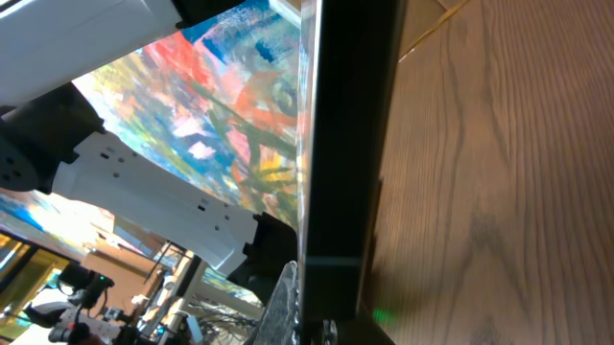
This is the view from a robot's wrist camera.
Query: Depth-wise, the spot at pixel (426, 97) or the spot at pixel (110, 97): which comes first?
Result: The spot at pixel (426, 97).
Query: Depth-wise, the spot at pixel (502, 144) or the spot at pixel (277, 175): which comes first?
Result: The spot at pixel (502, 144).
Query: Depth-wise, the spot at pixel (509, 80) or the spot at pixel (436, 64): which comes first?
Result: The spot at pixel (509, 80).
